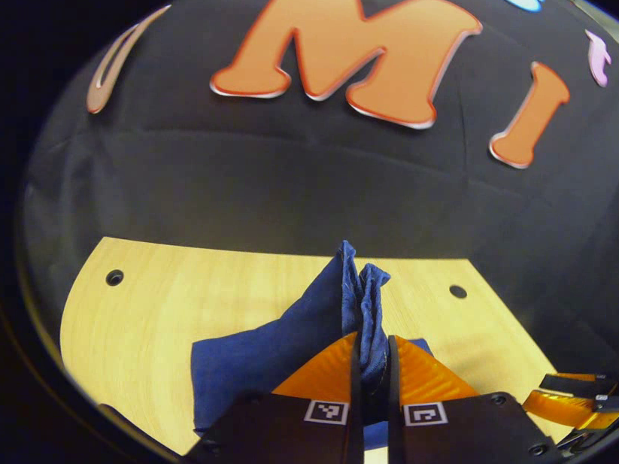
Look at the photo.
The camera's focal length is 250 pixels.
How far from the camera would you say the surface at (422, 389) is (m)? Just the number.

0.061

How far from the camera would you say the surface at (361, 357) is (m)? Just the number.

0.095

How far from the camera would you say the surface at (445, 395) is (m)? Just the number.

0.053

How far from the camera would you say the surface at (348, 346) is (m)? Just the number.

0.107

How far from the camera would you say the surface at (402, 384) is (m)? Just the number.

0.068

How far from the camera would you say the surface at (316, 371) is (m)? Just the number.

0.085

